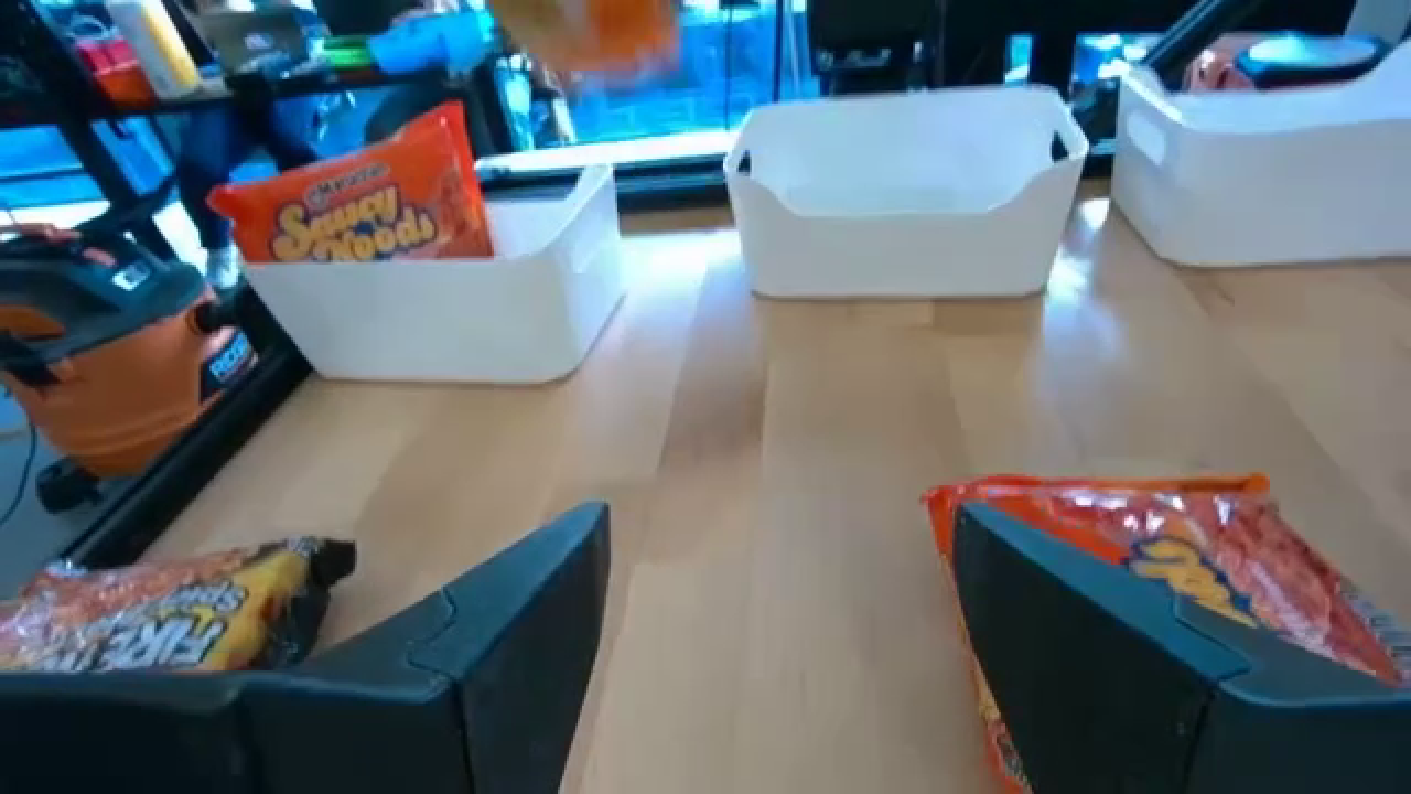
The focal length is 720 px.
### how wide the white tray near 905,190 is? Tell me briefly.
Around 7.2 in across.

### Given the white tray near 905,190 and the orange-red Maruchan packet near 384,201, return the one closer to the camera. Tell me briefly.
The orange-red Maruchan packet is in front.

